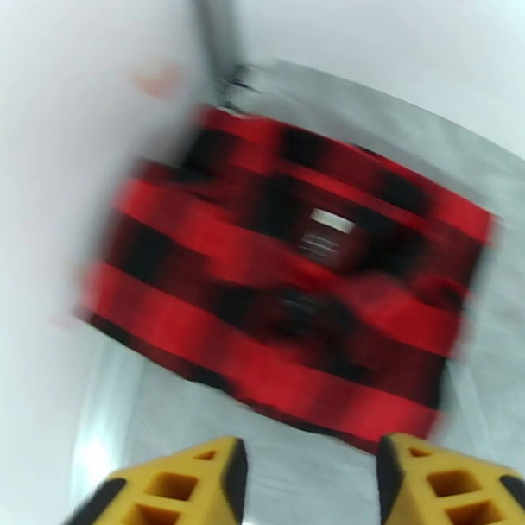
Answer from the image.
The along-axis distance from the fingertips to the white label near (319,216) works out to 17.8 cm.
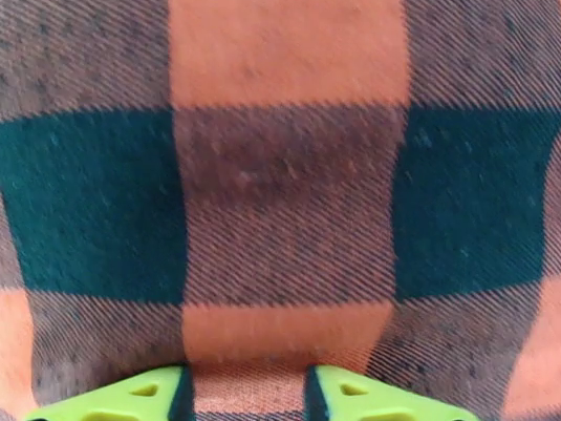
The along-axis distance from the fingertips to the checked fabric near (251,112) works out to 1.7 cm.
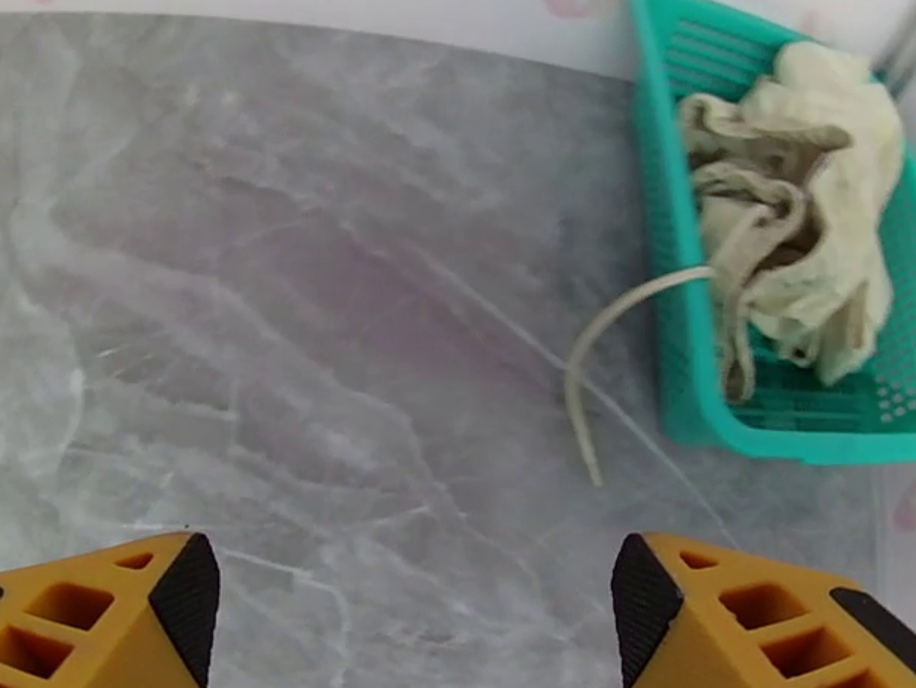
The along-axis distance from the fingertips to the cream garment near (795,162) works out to 25.9 cm.
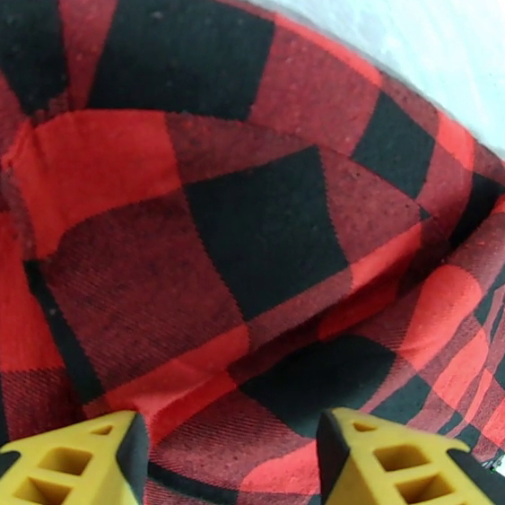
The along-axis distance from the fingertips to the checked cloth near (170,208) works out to 2.5 cm.
